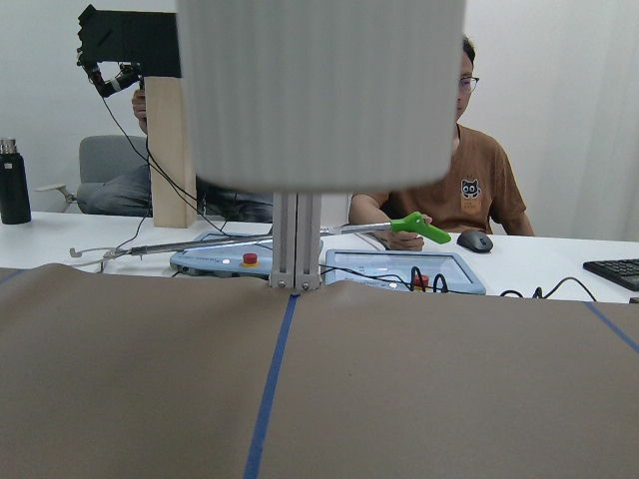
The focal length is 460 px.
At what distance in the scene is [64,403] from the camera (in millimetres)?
392

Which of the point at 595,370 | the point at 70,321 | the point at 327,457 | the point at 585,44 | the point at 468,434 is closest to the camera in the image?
the point at 327,457

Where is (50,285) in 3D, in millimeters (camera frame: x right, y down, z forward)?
(-362, 64, 618)

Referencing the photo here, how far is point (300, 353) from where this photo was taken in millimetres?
482

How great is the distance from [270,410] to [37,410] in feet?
0.631

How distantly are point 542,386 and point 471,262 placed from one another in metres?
0.665

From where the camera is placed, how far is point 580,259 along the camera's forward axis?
44.96 inches

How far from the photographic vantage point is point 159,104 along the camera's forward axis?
3.880 ft

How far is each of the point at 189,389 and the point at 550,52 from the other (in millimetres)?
2547

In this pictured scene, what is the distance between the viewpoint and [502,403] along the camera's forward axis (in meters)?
0.417

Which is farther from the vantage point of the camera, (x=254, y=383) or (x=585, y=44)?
(x=585, y=44)

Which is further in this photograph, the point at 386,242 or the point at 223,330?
the point at 386,242

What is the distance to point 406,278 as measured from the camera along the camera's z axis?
0.899 m

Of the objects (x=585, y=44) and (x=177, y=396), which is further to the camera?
(x=585, y=44)

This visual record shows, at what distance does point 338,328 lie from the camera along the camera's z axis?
53.7 cm

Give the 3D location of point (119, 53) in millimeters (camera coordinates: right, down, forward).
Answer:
(-507, -465, 1159)

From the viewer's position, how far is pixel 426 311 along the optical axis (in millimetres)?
591

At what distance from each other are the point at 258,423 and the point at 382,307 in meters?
0.263

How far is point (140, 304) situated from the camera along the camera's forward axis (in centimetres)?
57.4

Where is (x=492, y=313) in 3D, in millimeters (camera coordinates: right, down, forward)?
(221, 98, 593)

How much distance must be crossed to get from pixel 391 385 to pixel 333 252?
0.601m

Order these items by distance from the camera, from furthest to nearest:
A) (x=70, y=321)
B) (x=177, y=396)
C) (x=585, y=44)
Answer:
(x=585, y=44) → (x=70, y=321) → (x=177, y=396)

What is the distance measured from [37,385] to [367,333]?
13.02 inches
